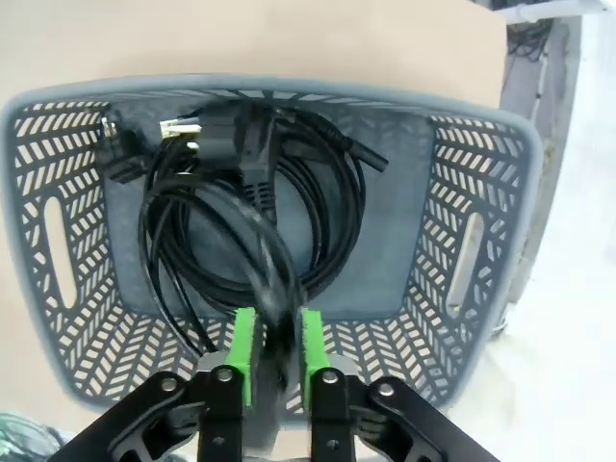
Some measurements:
A string stretched from the surface at (375, 372) to the surface at (180, 216) would measure 20.7 cm.
The z-distance from the camera to the surface at (600, 343) is 93.9 cm.
Measured from the camera, the surface at (581, 103) is 108.3 cm away.
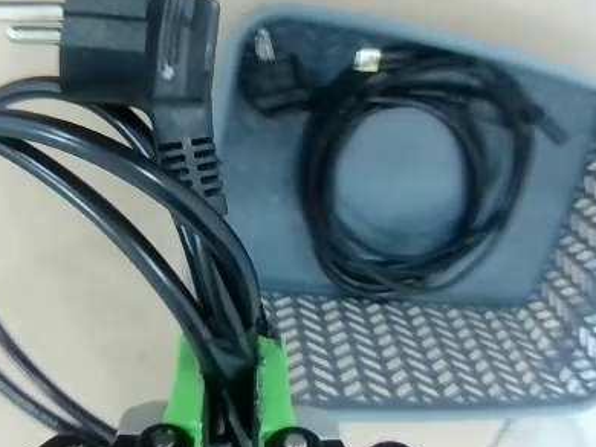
A string stretched from the surface at (538, 32) to the surface at (440, 211) would measure 14.9 cm.
The z-distance from the camera to the surface at (231, 411) is 13.4 cm.
Measured from the camera, the surface at (314, 109) is 33.8 cm away.
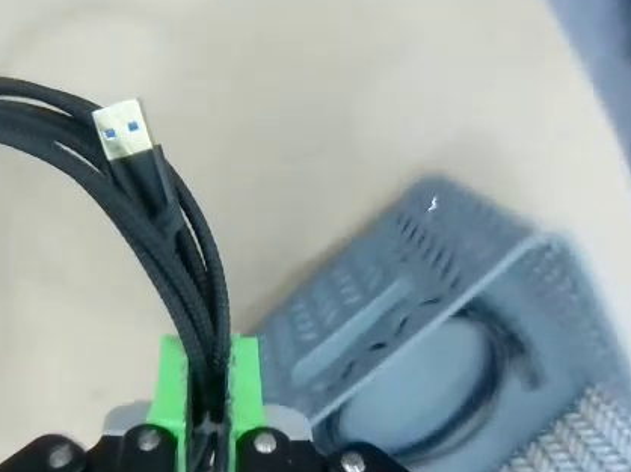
A string stretched from the surface at (535, 131) to the surface at (27, 374) would measure 39.3 cm.
The z-distance from the camera to the surface at (429, 315) is 24.2 cm.
Measured from the camera, the surface at (535, 131) is 35.1 cm away.
